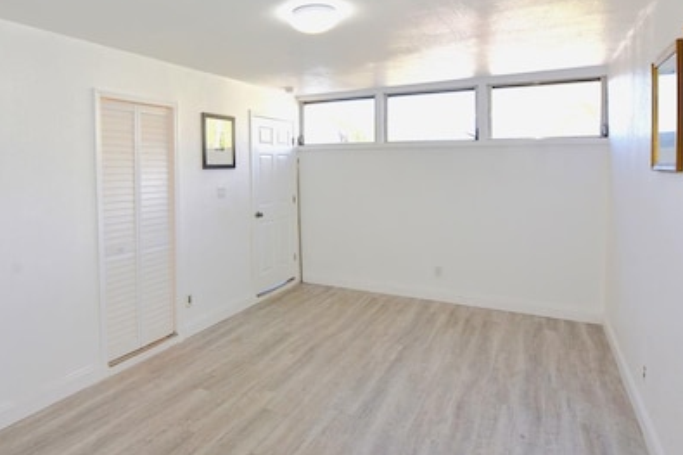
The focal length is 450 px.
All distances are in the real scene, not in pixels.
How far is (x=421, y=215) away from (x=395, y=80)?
4.82 feet

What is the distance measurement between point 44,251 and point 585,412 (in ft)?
11.1

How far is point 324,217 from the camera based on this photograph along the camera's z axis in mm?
5468

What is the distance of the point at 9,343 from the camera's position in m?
2.46

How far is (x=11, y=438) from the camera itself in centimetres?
239

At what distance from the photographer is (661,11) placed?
7.66 ft

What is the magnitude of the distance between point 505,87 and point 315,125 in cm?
215

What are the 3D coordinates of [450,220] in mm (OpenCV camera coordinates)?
(1098, -105, 4884)

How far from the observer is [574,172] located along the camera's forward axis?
4368 mm

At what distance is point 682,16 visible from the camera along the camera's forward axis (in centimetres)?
198

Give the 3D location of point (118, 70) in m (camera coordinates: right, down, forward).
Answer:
(-1.61, -1.14, 2.96)

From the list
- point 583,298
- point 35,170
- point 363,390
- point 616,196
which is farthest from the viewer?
point 583,298

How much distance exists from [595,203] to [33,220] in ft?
14.8

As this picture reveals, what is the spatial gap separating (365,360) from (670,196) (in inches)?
86.2

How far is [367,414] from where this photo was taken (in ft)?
9.29

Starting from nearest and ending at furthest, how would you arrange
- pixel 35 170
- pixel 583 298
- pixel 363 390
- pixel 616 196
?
pixel 35 170, pixel 363 390, pixel 616 196, pixel 583 298

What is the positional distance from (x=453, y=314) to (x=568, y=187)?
1.58 metres

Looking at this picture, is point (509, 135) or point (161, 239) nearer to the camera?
point (161, 239)

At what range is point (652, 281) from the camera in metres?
2.54

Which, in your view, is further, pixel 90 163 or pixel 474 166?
pixel 474 166

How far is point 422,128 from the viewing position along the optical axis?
493 centimetres

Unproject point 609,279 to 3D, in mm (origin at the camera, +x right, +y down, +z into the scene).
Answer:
(2205, 397, 4151)
